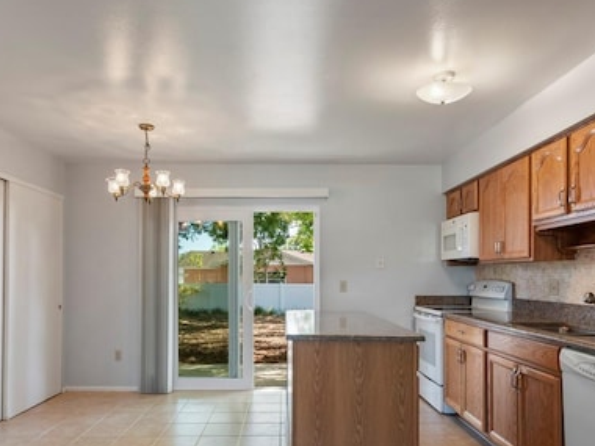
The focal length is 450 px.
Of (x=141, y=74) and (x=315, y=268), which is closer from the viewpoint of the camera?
(x=141, y=74)

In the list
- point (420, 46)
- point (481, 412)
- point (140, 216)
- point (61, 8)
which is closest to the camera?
point (61, 8)

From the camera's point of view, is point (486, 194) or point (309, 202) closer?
point (486, 194)

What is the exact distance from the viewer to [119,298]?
4.53 meters

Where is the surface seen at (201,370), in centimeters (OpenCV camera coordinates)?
(-102, 156, 459)

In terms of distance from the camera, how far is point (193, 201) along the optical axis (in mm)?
4696

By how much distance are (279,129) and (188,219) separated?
1.61 m

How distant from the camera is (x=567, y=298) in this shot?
10.6 feet

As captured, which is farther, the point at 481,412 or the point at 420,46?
the point at 481,412

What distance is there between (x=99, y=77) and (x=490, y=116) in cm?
270

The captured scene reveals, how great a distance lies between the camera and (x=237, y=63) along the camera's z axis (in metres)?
2.53

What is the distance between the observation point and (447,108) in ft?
10.8

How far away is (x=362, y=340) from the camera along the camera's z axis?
7.26ft

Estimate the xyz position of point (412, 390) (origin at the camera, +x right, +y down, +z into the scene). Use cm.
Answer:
(57, 84, 221)

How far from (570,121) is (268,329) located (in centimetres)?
623

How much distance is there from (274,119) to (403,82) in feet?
3.34

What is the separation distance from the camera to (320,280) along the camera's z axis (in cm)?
465

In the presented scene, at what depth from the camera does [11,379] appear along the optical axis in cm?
362

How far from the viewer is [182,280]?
4650mm

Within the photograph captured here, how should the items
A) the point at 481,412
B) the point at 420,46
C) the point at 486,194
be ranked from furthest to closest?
the point at 486,194
the point at 481,412
the point at 420,46

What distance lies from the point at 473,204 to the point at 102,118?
3.18m

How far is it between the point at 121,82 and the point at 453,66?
1919 mm

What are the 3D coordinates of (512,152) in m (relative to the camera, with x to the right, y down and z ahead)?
(1.56, -0.50, 3.40)
